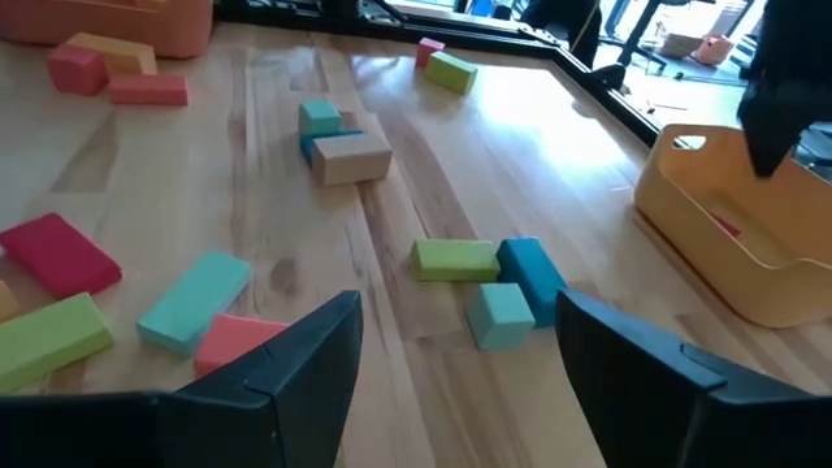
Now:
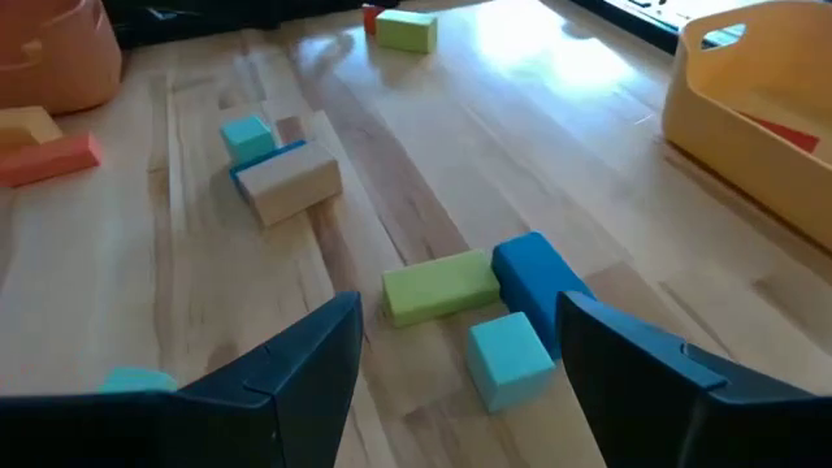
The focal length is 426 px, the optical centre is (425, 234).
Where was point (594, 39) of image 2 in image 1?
[595, 120]
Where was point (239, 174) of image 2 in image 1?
[315, 141]
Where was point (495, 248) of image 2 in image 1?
[503, 241]
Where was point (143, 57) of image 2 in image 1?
[226, 31]
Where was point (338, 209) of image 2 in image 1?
[381, 189]
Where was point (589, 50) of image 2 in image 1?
[590, 127]
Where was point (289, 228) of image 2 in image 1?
[340, 192]
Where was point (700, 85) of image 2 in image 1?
[667, 171]
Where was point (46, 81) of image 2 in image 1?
[159, 28]
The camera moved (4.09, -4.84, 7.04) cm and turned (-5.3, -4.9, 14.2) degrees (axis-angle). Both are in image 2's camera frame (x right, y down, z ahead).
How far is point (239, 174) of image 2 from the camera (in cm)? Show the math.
In image 1: (315, 141)
Lens distortion: small
Corrected for the turn = (315, 141) rotated by (5.3, 4.9, -14.2) degrees = (327, 127)
Disparity in x = 327 - 239 = 88 px
Pixels from centre = 327 - 425 = -98 px
Depth = (focal length · move right - pixels from centre · move ahead) / disparity = (426 · 4.09 - (-98) · 7.04) / 88 = (1742.34 - (-689.92)) / 88 = 2432.26 / 88 = 27.6 cm
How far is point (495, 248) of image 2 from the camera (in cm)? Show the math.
In image 1: (503, 241)
Lens distortion: small
Corrected for the turn = (503, 241) rotated by (5.3, 4.9, -14.2) degrees = (536, 177)
Disparity in y = 177 - 248 = -71 px
Pixels from centre = 177 - 234 = -57 px
Depth = (focal length · move down - pixels from centre · move ahead) / disparity = (426 · (-4.84) - (-57) · 7.04) / (-71) = (-2061.84 - (-401.28)) / (-71) = -1660.56 / (-71) = 23.4 cm
